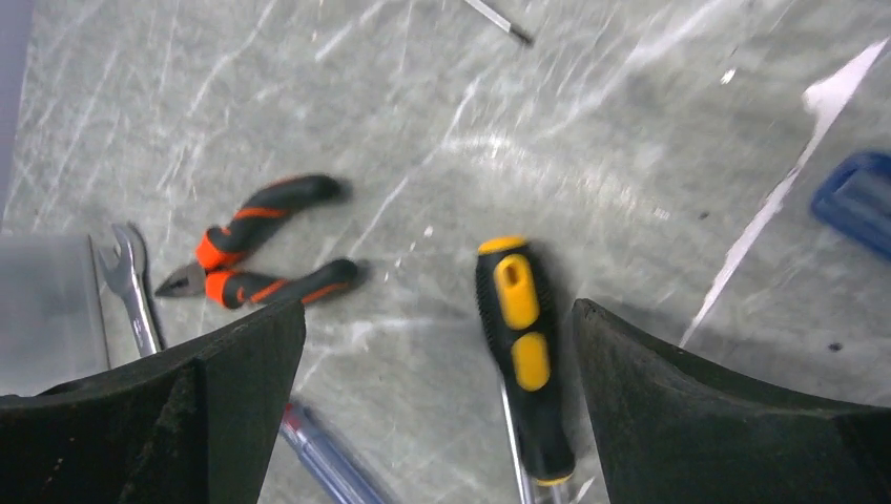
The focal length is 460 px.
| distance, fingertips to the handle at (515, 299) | 26 millimeters |
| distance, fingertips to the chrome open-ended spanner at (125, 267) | 258 millimeters |
